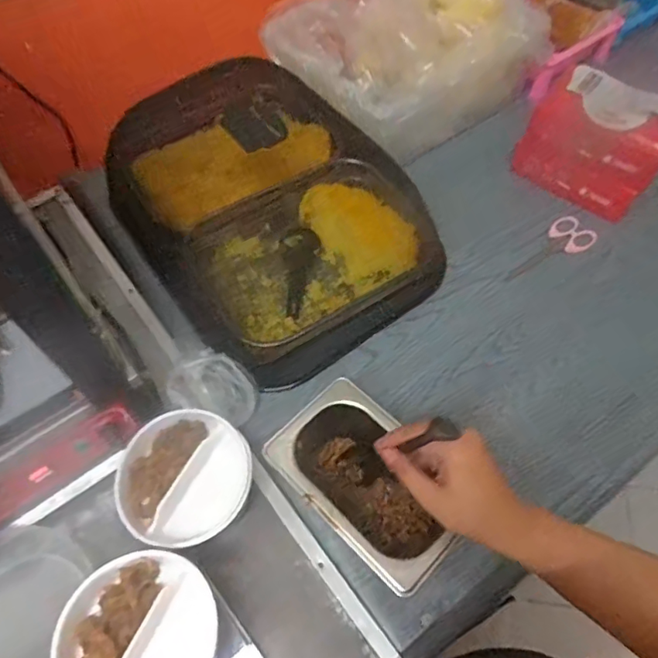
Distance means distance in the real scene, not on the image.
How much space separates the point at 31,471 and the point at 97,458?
0.191 ft

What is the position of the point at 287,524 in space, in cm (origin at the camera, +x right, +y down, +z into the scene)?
(-4.3, 20.2, 54.5)

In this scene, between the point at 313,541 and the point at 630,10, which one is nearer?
the point at 313,541

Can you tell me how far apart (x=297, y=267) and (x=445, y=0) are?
519mm

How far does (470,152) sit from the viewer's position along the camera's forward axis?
2.717ft

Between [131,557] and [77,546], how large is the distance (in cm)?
13.3

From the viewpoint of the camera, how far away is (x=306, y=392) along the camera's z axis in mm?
640

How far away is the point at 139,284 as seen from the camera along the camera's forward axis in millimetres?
711

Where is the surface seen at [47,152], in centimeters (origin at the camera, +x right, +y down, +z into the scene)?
(-45.8, -28.6, 85.8)

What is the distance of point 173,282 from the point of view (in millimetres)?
703

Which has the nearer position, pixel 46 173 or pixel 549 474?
pixel 549 474

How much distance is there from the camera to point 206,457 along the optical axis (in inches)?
20.87

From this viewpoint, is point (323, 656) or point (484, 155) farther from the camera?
point (484, 155)

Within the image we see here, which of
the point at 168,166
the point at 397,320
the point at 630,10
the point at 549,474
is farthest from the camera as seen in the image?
the point at 630,10

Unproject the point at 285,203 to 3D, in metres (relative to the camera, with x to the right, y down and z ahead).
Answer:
(-0.063, -0.180, 0.759)

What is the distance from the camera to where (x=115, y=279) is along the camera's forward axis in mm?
712

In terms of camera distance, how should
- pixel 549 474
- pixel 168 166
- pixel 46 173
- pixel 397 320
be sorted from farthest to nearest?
pixel 46 173, pixel 168 166, pixel 397 320, pixel 549 474

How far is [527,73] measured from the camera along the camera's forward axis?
87.6 cm

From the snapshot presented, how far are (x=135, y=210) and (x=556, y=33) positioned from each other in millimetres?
741

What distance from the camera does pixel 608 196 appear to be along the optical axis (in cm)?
74.2

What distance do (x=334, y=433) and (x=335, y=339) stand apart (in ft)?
0.46

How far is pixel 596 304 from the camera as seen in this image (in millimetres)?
758

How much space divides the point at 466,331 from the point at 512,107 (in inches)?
18.17
